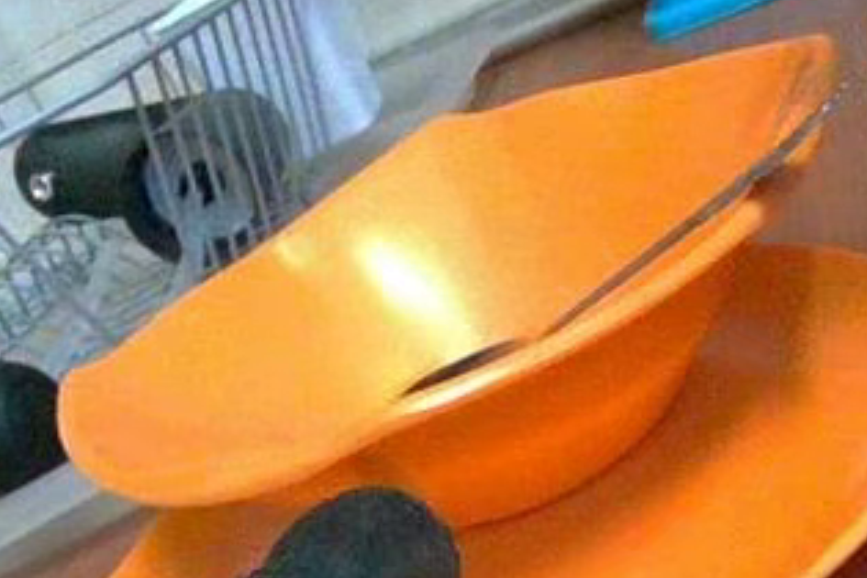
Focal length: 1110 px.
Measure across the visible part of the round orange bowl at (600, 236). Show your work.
Physical span ≈ 15.4 cm
Edges: (221, 502), (832, 75)
Span in the image = √((832 - 221)² + (502 - 75)²) = 745 px
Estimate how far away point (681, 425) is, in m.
0.26
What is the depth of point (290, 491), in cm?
19.5
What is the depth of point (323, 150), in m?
0.61
